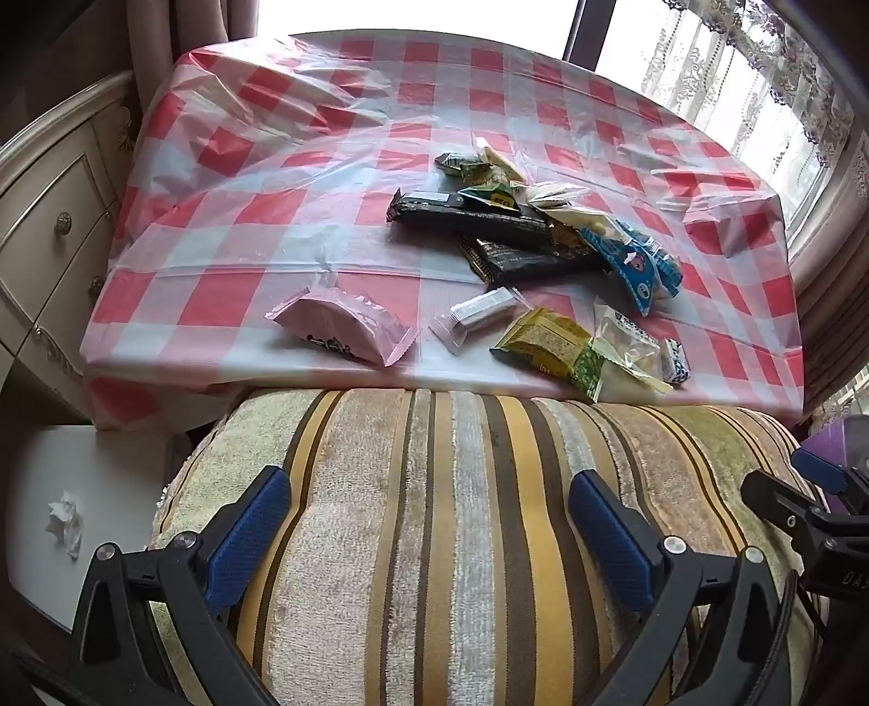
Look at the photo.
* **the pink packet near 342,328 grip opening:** 3.2 cm
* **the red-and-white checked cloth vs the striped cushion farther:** the red-and-white checked cloth
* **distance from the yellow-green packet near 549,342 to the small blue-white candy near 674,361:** 11.1 cm
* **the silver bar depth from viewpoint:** 19.8 cm
